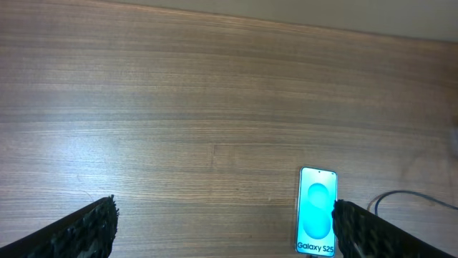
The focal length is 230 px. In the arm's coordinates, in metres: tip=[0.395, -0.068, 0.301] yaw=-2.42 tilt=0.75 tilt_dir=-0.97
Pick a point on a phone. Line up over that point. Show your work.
Phone: at (315, 239)
Where the gripper would land: (207, 201)
Gap right in the picture ≈ 0.190 m
Gap up in the picture ≈ -0.063 m
Picture right, in the arm's axes = (cos(yaw), sin(yaw)) = (cos(-2.42), sin(-2.42)) = (-0.751, -0.661)
Picture up, in the arm's axes = (-sin(yaw), cos(yaw)) = (0.661, -0.751)
Move = gap right * picture right + gap up * picture up = 0.190 * (-0.751, -0.661) + (-0.063) * (0.661, -0.751) = (-0.184, -0.078) m
Target = tip + move = (0.395, -0.068) + (-0.184, -0.078) = (0.211, -0.146) m
Length of the move = sqrt((-0.184)^2 + (-0.078)^2) = 0.200 m
Lined up already (within 0.02 m)? 0.200 >= 0.02, so no
